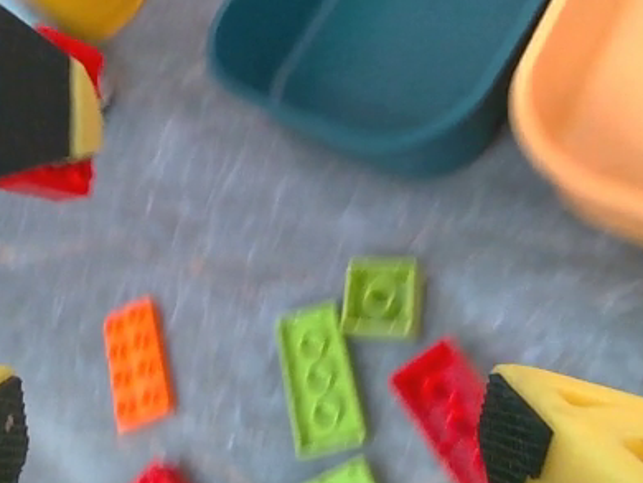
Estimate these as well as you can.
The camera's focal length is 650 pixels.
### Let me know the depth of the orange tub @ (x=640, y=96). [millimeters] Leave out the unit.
302

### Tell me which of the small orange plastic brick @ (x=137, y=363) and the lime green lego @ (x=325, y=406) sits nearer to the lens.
lime green lego

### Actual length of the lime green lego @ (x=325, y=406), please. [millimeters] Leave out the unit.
65

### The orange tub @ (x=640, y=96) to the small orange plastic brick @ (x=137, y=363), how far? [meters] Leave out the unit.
0.289

